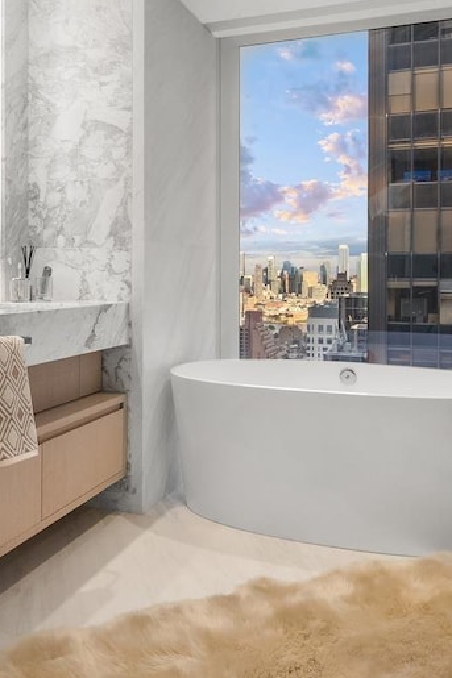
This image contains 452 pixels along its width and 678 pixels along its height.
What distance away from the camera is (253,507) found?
2632 mm

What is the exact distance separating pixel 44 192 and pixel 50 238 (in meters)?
0.21

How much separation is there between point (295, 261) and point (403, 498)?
1455 millimetres

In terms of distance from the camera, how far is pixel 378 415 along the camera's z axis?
7.72 feet

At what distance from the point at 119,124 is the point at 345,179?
120 cm

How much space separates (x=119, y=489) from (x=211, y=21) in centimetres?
231

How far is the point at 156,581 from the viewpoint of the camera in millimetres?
2253

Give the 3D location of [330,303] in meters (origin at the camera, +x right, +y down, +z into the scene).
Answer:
(0.54, -0.19, 3.36)

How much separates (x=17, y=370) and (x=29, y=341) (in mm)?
215

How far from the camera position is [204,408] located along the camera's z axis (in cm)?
268

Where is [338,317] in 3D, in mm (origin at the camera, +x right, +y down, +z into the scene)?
(583, -116, 3354)

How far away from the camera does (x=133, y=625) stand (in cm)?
192

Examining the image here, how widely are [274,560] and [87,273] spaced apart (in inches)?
55.1

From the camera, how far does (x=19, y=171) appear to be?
2929 millimetres

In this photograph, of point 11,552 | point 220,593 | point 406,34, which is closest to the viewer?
point 220,593

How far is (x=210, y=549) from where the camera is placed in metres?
2.49

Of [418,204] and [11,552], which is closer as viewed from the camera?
[11,552]

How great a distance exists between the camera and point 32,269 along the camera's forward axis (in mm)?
2994

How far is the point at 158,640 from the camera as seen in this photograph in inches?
71.9

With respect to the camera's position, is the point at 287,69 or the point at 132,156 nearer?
the point at 132,156

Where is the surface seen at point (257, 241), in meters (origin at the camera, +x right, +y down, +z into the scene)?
(0.17, -0.53, 3.47)

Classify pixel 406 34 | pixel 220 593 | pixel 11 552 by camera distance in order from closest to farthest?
1. pixel 220 593
2. pixel 11 552
3. pixel 406 34

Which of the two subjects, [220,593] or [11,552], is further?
[11,552]
